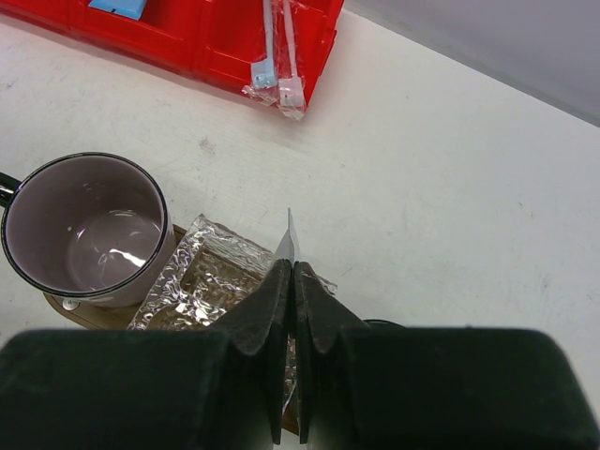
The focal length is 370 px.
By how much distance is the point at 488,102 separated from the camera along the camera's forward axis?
46.3cm

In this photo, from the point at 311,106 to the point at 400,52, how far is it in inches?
6.04

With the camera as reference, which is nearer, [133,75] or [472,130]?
[133,75]

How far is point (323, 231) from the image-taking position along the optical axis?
1.187ft

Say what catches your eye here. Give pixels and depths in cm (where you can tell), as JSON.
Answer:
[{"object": "dark brown oval tray", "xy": [82, 314], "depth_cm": 27.4}, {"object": "dark-rimmed mug", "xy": [89, 230], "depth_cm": 28.5}, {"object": "crinkled clear packet", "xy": [214, 267]}]

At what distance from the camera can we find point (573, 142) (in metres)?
0.468

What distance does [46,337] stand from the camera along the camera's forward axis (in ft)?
0.108

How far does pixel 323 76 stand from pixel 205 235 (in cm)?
28.1

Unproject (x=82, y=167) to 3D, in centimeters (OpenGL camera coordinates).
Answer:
(-13.5, 3.5, -22.9)

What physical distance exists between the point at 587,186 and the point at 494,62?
201 mm

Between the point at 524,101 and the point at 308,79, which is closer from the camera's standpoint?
the point at 308,79

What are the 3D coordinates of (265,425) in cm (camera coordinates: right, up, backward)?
(-0.7, -4.2, -7.6)

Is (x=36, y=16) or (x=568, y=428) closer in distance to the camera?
(x=568, y=428)

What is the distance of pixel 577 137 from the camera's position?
473 mm

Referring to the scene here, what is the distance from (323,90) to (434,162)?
150 millimetres

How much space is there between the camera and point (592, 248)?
0.417 meters

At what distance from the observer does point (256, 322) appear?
8.4cm

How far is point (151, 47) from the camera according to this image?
1.161 feet
